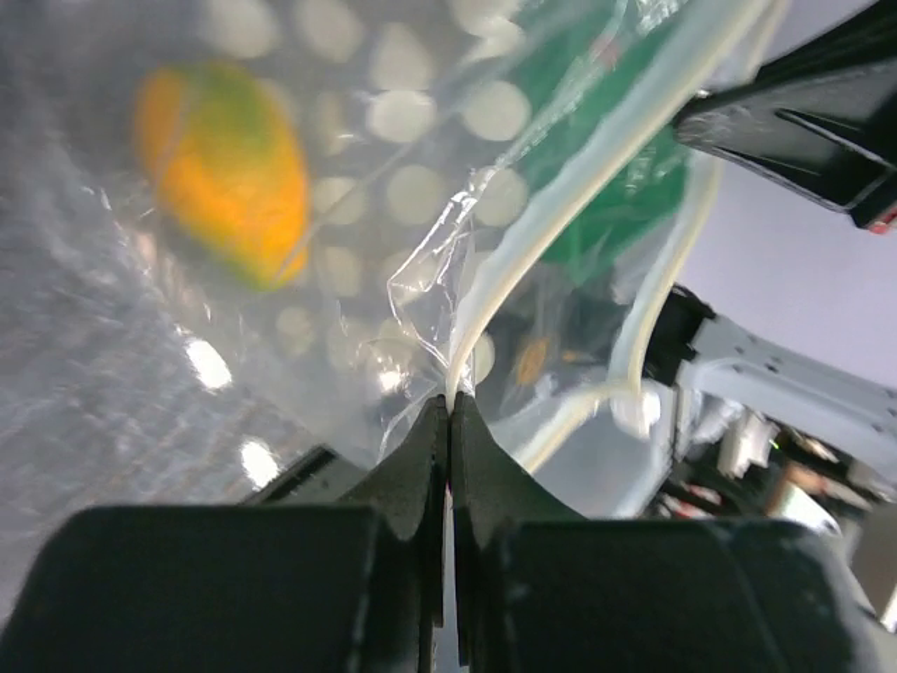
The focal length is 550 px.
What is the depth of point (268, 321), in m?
0.322
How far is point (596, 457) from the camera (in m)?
0.780
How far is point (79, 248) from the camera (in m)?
0.258
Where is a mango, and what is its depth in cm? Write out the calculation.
Pixel: (219, 153)
Edges: (160, 204), (297, 142)
Size in pixels = √((297 - 160)² + (204 - 142)²) = 150 px
Actual size ≈ 7.4 cm
Distance from the camera = focal length × actual size / size in pixels = 550 × 7.4 / 150 = 27.1 cm
